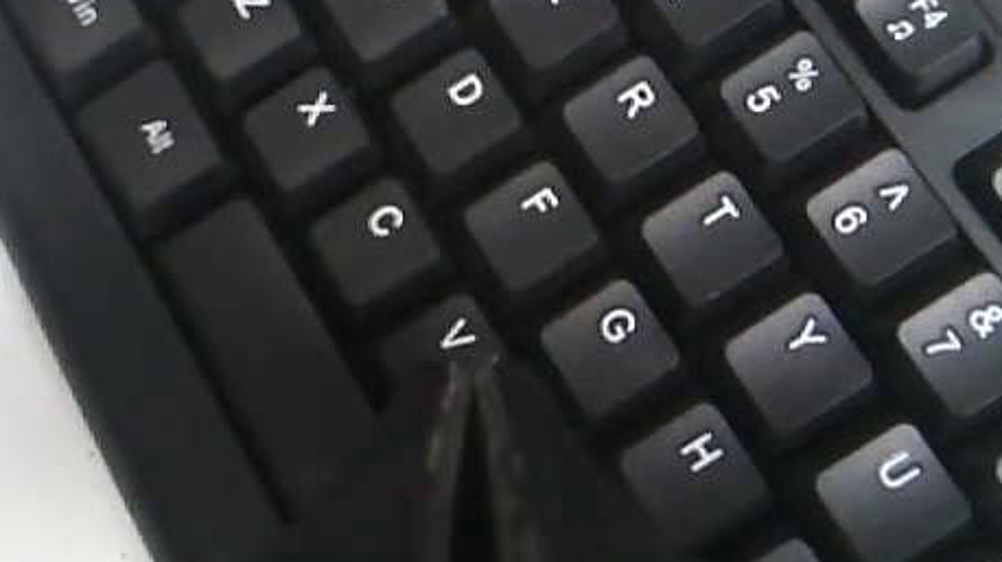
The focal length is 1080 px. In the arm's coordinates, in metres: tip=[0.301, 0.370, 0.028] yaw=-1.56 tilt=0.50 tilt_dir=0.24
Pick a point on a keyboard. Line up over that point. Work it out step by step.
Keyboard: at (633, 106)
Where the gripper would land: (483, 474)
Offset right in the picture: about 0.019 m
Offset up in the picture: about 0.049 m
Picture right, in the arm's axes = (cos(yaw), sin(yaw)) = (cos(-1.56), sin(-1.56)) = (0.011, -1.000)
Picture up, in the arm's axes = (-sin(yaw), cos(yaw)) = (1.000, 0.011)
Move = offset right * picture right + offset up * picture up = 0.019 * (0.011, -1.000) + 0.049 * (1.000, 0.011) = (0.049, -0.018) m
Target = tip + move = (0.301, 0.370) + (0.049, -0.018) = (0.350, 0.352) m
Length of the move = sqrt(0.049^2 + (-0.018)^2) = 0.052 m
Already lined up (within 0.02 m)? 0.052 >= 0.02, so no
